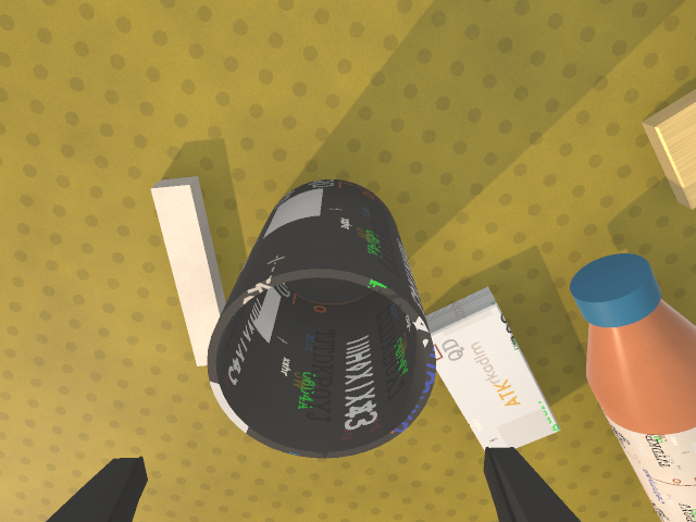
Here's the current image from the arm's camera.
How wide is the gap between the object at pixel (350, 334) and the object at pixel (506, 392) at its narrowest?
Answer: approximately 2.4 cm
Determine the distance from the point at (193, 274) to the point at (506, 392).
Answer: approximately 14.9 cm
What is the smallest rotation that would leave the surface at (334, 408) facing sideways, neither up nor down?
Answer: approximately 1°
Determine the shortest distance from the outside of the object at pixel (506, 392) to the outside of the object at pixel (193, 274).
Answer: approximately 8.5 cm
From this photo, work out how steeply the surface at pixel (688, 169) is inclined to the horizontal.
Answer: approximately 0°
